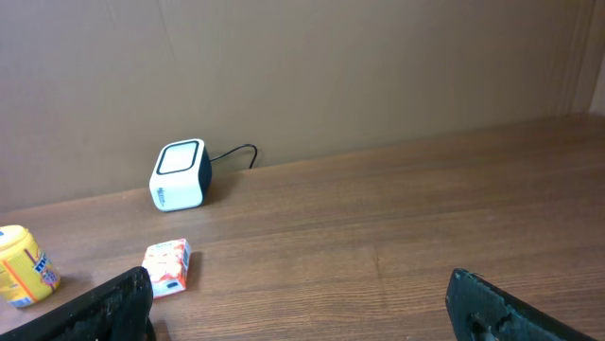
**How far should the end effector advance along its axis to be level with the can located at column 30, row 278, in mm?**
212 mm.

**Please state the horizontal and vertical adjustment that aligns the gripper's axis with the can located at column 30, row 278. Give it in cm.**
Left: 33.5 cm, then down: 20.8 cm.

